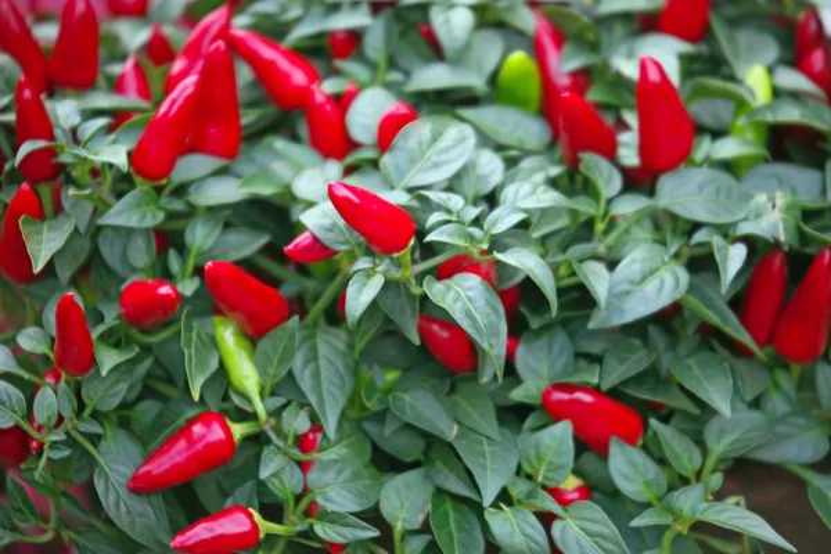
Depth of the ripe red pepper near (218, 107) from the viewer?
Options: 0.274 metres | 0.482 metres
0.482 metres

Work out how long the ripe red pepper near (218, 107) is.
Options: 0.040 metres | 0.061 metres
0.040 metres

